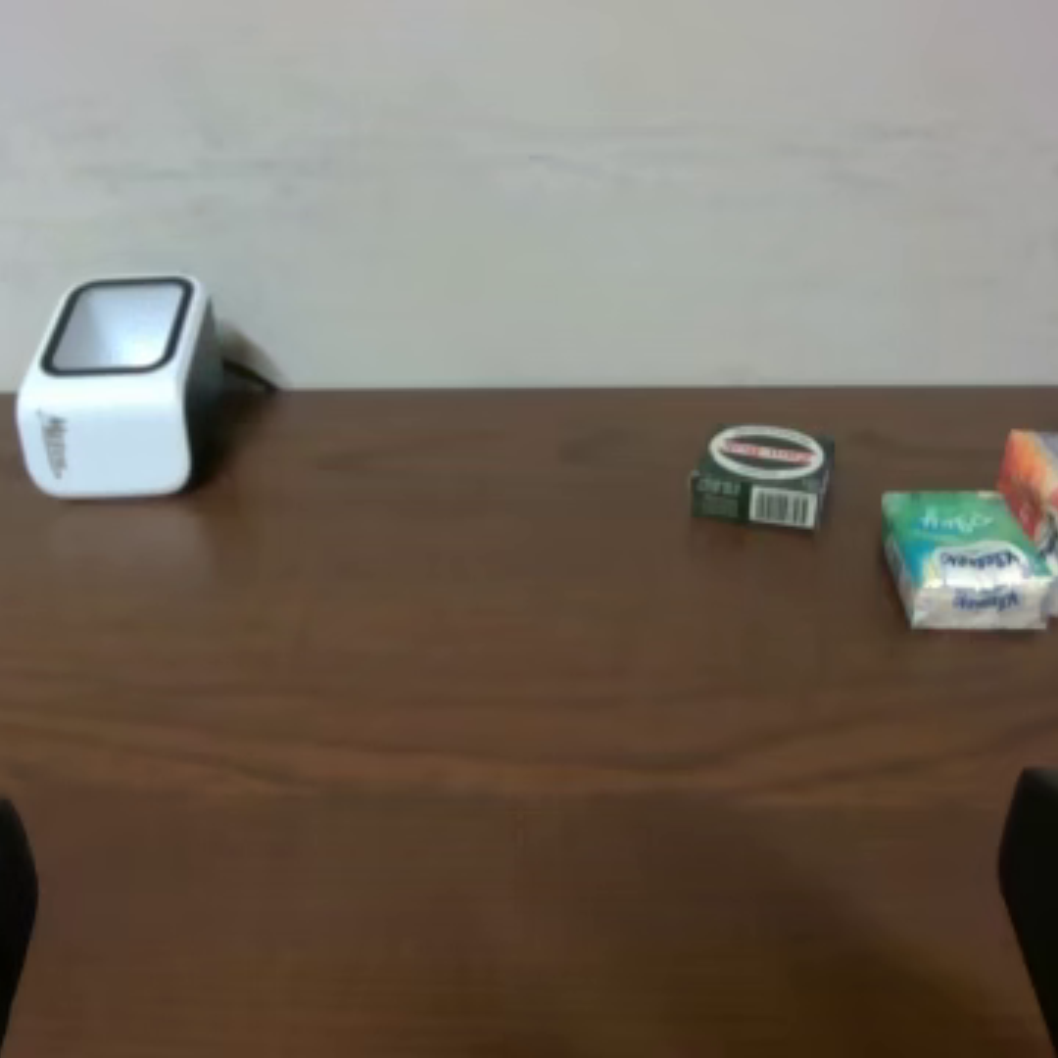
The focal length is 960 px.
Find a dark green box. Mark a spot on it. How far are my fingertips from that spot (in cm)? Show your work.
Where the fingertips would meet: pixel (495, 875), depth ~ 9.5 cm
Dark green box: pixel (756, 483), depth ~ 45.5 cm
Ahead = object depth - fingertip depth = 45.5 - 9.5 = 36.0 cm
Right of the fingertips ~ 12.4 cm
Down from the fingertips ~ -5.5 cm
Straight-line distance = sqrt(ahead**2 + right**2 + down**2) = sqrt(36.0**2 + 12.4**2 + (-5.5)**2) = 38.5 cm
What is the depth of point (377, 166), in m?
0.545
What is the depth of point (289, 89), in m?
0.525
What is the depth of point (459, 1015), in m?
0.256
